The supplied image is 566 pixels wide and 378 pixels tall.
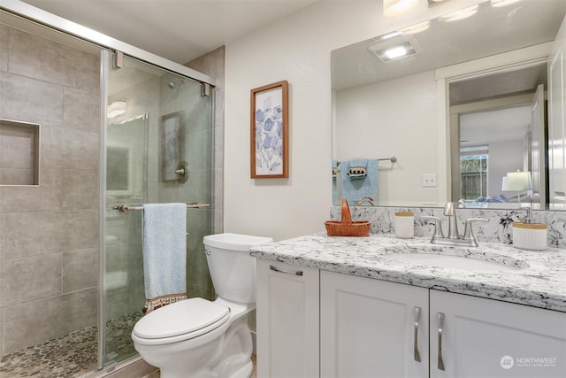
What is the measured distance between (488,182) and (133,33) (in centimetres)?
237

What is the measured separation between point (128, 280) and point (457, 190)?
72.3 inches

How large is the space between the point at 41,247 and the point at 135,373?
1101mm

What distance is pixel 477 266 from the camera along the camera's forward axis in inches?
39.9

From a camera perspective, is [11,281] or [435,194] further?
[11,281]

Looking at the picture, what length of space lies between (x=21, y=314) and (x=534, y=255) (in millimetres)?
2783

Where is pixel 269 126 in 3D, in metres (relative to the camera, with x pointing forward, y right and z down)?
(1.87, -0.09, -0.42)

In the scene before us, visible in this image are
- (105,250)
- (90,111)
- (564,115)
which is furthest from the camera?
(90,111)

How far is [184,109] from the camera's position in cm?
202

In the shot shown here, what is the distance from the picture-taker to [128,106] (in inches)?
66.5

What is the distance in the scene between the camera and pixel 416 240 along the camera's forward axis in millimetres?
1255

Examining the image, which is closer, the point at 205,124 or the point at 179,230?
the point at 179,230

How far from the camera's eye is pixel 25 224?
74.2 inches

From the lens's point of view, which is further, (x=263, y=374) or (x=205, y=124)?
(x=205, y=124)

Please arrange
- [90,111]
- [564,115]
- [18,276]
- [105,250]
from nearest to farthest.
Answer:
[564,115]
[105,250]
[18,276]
[90,111]

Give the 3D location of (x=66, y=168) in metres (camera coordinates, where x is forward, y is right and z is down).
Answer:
(2.07, -1.58, -0.15)

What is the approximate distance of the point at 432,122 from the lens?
133 cm

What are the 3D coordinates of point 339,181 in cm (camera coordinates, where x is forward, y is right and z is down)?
(159, 32, -4)

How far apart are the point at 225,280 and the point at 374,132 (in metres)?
1.18

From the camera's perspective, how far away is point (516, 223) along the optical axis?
1.07 m

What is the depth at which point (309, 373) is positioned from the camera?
957mm

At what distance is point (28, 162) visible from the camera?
76.2 inches

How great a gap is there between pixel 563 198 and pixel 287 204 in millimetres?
1262
